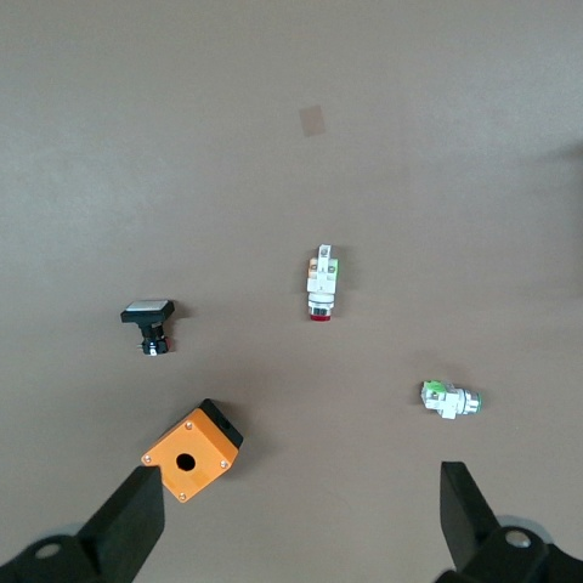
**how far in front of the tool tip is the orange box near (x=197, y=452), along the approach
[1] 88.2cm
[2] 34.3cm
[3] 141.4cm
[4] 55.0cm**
[2]

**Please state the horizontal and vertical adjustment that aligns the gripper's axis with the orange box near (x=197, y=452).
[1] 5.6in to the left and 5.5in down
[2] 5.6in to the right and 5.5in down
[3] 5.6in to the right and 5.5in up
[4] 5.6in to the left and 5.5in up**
[1]

